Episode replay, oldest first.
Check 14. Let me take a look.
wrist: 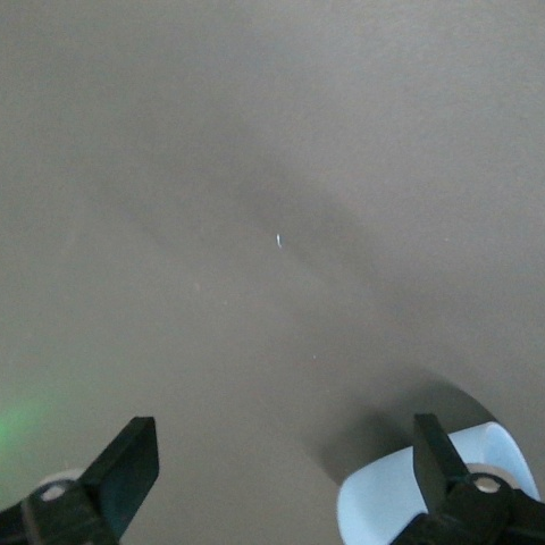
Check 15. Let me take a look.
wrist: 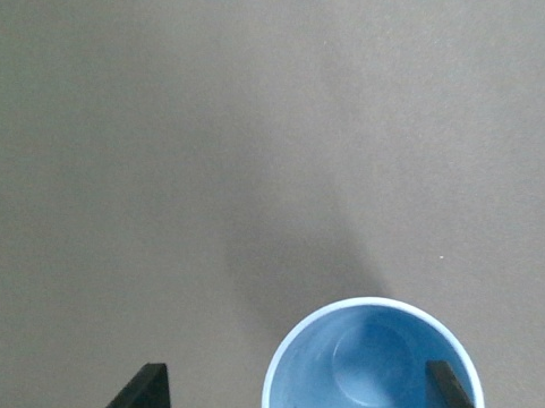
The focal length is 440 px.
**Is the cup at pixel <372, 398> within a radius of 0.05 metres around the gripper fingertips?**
nope

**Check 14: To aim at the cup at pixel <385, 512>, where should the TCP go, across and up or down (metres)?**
0.052 metres right, then 0.085 metres down

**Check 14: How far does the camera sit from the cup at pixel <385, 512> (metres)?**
0.259 metres

